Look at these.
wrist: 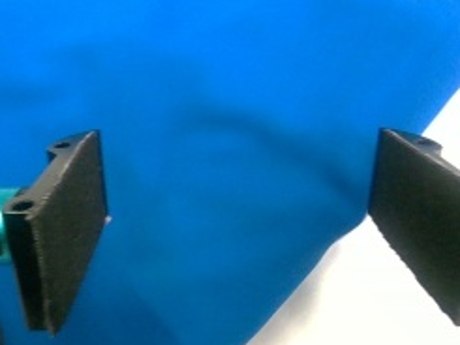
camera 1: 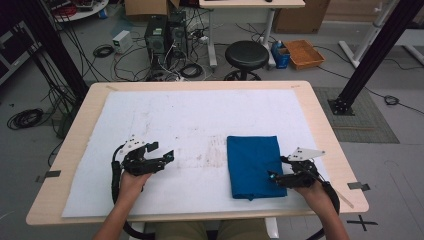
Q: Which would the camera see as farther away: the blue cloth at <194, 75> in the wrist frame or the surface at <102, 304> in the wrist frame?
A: The blue cloth at <194, 75> in the wrist frame.
